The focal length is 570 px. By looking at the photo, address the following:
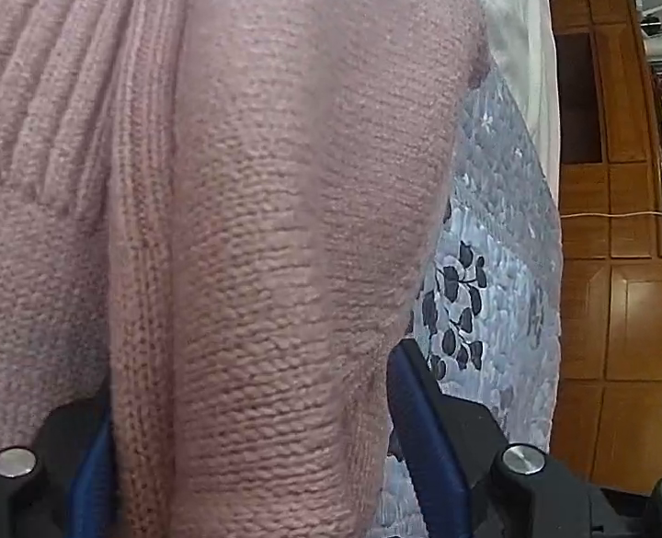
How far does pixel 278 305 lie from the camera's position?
87mm

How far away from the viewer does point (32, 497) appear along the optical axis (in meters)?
0.07

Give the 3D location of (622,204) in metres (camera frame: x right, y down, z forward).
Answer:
(0.944, -0.182, 1.644)

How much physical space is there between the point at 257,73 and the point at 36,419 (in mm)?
79

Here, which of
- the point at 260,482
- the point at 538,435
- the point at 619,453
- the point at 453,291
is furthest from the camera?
the point at 619,453

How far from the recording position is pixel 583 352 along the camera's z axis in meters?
1.59

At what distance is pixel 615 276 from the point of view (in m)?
1.60

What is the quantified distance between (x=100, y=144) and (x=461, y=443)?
0.298 ft

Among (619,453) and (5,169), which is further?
(619,453)

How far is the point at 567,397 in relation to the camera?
158.8 cm

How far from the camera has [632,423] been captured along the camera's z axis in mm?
1482

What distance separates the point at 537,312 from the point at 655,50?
5.754 ft

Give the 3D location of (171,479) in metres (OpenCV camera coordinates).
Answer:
(-0.026, 0.037, 0.090)

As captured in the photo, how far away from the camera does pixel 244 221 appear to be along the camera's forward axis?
0.287 ft

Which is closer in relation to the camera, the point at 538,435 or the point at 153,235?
the point at 153,235

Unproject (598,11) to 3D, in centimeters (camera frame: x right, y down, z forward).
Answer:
(104.9, -93.8, 181.9)

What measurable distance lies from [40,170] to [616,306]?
176.1 centimetres

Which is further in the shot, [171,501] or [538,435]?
[538,435]

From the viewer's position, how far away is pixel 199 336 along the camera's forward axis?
86mm

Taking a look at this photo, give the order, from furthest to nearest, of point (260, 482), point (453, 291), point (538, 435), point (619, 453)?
point (619, 453) > point (538, 435) > point (453, 291) > point (260, 482)

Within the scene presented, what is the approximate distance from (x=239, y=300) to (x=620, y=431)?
1.74 meters

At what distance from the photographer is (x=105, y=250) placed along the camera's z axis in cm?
11.2
